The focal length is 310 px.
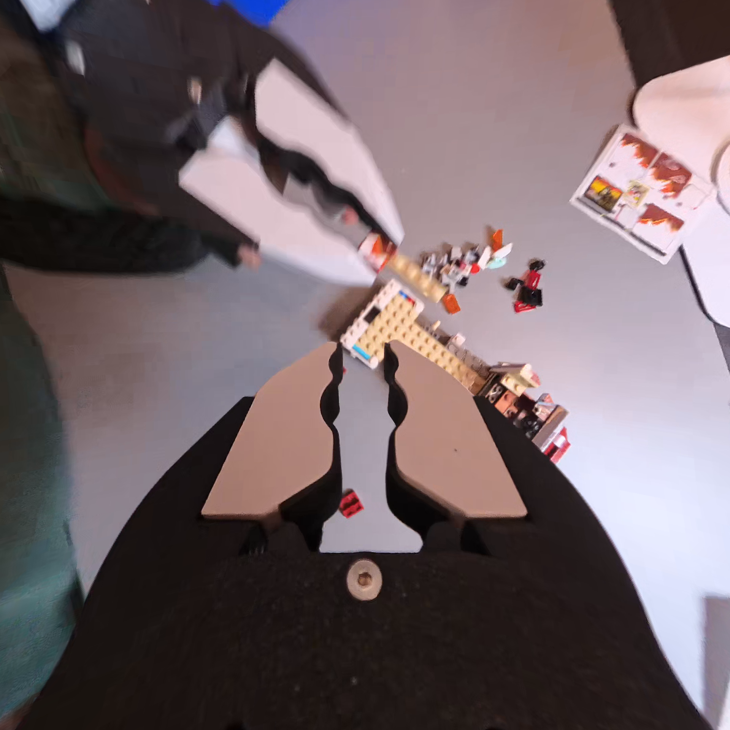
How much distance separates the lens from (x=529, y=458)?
0.075 meters

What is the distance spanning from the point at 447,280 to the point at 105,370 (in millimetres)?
289

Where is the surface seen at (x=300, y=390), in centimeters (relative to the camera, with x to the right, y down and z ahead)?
(-2.0, 0.8, 9.7)

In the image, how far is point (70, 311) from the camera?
0.821 ft

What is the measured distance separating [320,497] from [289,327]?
7.95 inches

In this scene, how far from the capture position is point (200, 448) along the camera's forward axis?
0.077 meters

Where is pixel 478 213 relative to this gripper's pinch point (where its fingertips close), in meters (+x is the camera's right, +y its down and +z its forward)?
(0.098, -0.121, 0.118)

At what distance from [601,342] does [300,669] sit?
12.19 inches

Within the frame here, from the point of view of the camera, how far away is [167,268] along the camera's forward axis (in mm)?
247

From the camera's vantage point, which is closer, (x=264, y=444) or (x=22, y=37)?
(x=264, y=444)

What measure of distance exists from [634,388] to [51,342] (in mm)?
485

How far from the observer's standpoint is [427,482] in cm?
6.9

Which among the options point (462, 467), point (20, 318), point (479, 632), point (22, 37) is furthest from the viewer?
point (20, 318)

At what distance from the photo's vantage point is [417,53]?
0.874ft

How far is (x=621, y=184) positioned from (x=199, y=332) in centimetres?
38.0

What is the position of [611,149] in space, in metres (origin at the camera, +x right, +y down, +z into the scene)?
(0.213, -0.186, 0.264)

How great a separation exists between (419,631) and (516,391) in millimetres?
194

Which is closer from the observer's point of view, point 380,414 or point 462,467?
point 462,467

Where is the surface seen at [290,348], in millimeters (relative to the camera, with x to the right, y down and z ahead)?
(-62, -13, 254)

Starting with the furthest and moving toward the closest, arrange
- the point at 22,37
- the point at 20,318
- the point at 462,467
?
the point at 20,318 → the point at 22,37 → the point at 462,467

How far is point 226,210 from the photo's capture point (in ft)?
0.434

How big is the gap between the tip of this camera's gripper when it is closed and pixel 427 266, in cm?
14.2

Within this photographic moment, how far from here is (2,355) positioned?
21.2 centimetres

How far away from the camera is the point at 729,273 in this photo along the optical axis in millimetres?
261

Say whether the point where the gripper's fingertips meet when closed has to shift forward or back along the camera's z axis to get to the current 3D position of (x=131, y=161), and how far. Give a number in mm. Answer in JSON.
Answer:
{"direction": "back", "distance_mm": 19}

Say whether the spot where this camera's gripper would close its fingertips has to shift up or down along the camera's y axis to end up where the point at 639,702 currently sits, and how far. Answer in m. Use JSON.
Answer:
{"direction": "down", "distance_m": 0.051}

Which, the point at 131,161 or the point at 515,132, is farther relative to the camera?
the point at 515,132
